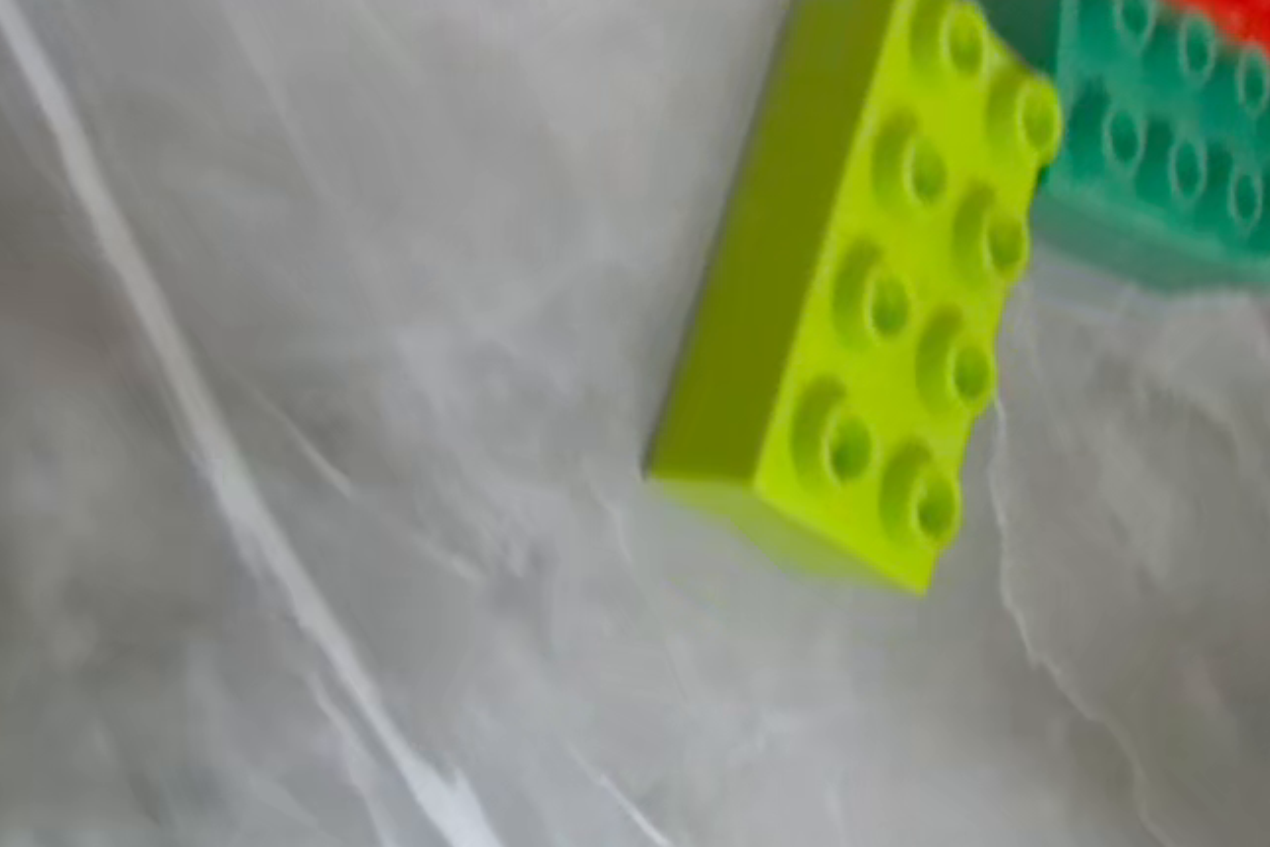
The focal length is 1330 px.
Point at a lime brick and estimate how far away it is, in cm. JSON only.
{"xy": [833, 381], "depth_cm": 15.0}
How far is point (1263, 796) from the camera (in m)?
0.245
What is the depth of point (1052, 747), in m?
0.206
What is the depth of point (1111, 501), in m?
0.216
